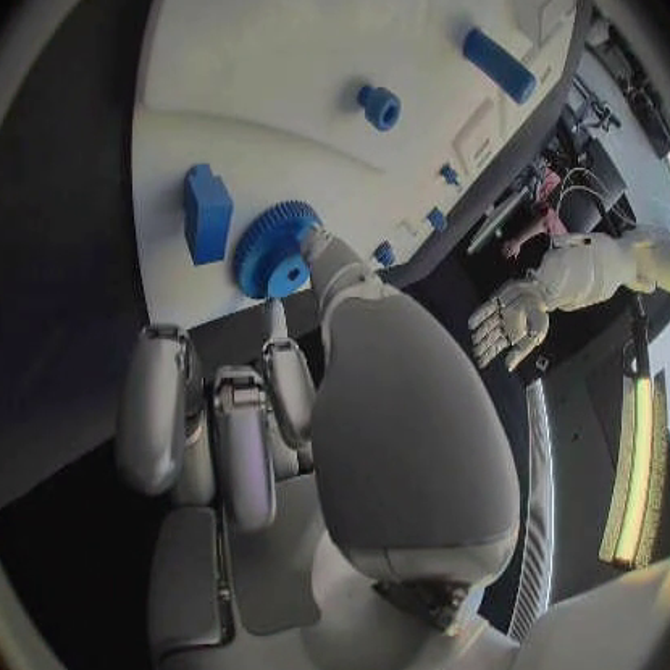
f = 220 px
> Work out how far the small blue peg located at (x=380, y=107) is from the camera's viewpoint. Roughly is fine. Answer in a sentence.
The camera is separated from the small blue peg located at (x=380, y=107) by 7 cm.
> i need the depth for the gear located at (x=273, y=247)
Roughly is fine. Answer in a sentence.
The gear located at (x=273, y=247) lies at roughly 12 cm from the camera.
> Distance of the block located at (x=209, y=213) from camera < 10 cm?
yes
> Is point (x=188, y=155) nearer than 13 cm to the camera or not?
yes
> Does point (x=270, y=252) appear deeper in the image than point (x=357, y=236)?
no
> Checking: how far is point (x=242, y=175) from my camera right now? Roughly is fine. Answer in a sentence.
In this image, the depth of point (x=242, y=175) is roughly 8 cm.
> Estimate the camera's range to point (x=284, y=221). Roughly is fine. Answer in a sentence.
From the look of it, point (x=284, y=221) is 11 cm from the camera.
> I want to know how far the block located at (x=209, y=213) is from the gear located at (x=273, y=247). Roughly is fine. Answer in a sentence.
Between the block located at (x=209, y=213) and the gear located at (x=273, y=247), the distance is 6 cm.
